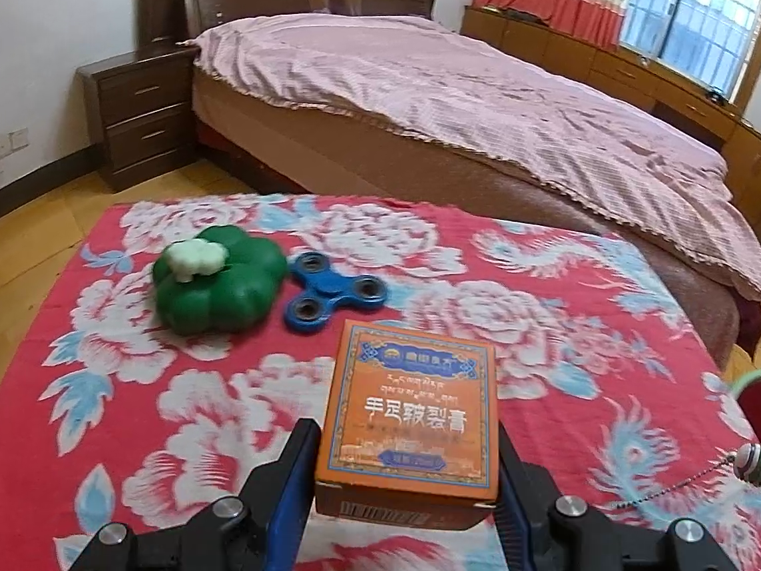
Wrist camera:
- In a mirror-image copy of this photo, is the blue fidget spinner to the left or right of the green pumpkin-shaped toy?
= left
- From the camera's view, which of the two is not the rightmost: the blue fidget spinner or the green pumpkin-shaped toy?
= the green pumpkin-shaped toy
